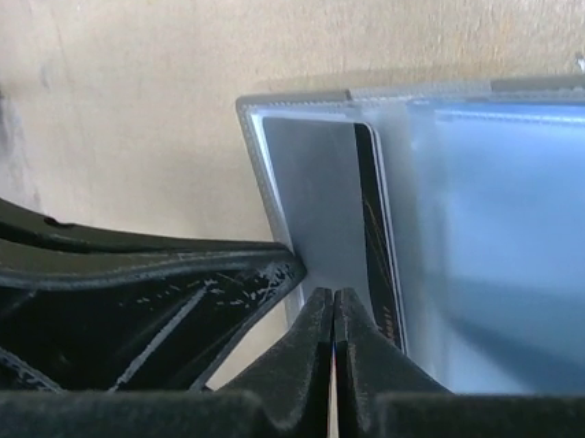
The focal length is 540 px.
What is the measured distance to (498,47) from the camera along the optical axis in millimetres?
121

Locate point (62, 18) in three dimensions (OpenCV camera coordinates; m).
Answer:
(-0.131, -0.114, 0.322)

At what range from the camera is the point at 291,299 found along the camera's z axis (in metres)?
0.216

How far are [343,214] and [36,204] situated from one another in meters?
0.417

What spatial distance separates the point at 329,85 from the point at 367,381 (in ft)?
0.358

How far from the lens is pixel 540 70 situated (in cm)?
11.5

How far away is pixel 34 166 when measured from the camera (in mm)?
468

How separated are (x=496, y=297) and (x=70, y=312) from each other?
0.120 metres

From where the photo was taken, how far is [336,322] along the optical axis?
11.6 cm

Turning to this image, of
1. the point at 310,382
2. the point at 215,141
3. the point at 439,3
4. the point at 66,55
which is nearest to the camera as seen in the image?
the point at 310,382

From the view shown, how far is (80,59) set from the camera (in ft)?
1.047

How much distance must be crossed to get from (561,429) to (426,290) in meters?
0.123

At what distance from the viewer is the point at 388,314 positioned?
6.55 inches

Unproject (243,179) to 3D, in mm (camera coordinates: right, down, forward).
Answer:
(-20, -16, 223)

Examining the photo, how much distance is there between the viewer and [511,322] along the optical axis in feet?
0.430

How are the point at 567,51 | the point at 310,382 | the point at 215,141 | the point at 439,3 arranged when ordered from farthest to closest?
the point at 215,141 → the point at 439,3 → the point at 567,51 → the point at 310,382

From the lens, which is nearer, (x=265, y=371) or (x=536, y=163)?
(x=265, y=371)

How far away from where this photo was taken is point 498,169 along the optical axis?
122 millimetres

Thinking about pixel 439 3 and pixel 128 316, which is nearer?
pixel 439 3

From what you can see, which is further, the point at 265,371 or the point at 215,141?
the point at 215,141

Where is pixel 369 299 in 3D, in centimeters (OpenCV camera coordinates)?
(2.5, 2.6, 17.2)

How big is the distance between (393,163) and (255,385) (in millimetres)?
85

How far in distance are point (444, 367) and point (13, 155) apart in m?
0.480
